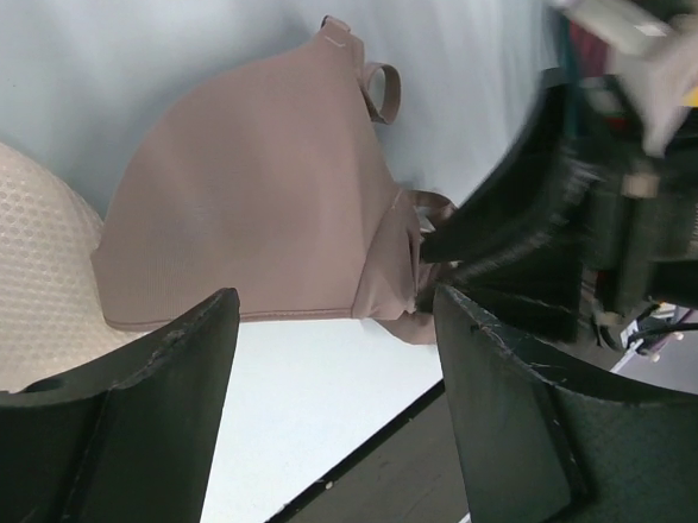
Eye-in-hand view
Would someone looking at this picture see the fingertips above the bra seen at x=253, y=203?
No.
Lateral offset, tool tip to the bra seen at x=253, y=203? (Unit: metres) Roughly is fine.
0.04 m to the left, more or less.
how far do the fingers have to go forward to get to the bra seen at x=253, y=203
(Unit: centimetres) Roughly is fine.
6 cm or so.
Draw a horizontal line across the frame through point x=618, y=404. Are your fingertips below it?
No.
